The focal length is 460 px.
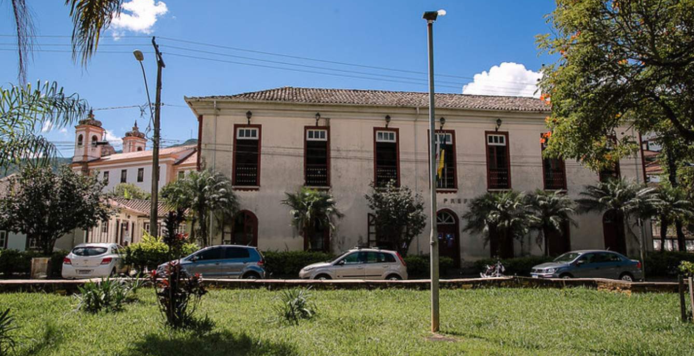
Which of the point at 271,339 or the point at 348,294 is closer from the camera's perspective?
the point at 271,339

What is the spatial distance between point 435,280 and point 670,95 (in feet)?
23.7

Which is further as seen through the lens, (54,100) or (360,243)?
(360,243)

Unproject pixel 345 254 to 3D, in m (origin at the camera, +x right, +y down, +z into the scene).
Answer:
(-0.05, 2.51, 15.03)

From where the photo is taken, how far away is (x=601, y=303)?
10.6 metres

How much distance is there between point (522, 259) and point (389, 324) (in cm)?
1399

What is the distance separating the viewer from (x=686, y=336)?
739cm

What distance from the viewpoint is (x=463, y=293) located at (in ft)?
39.4

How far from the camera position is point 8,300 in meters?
9.18

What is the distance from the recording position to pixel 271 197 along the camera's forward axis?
21.0 m

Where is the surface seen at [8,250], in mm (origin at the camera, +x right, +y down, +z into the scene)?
(-13285, 2825, 17796)

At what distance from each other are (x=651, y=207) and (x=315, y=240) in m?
15.0

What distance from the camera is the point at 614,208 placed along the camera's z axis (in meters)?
21.6

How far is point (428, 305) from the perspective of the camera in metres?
10.0

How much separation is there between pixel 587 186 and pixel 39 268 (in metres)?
23.7

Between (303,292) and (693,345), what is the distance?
20.9 ft

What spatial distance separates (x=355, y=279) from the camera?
14.8 m

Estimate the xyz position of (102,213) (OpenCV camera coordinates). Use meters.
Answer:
(-10.28, 1.49, 19.19)

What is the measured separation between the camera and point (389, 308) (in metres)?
9.62

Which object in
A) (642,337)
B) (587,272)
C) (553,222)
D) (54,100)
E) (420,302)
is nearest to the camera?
(54,100)

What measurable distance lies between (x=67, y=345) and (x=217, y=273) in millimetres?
8456

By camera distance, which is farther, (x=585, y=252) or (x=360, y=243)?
(x=360, y=243)

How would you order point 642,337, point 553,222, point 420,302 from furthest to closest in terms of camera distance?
1. point 553,222
2. point 420,302
3. point 642,337
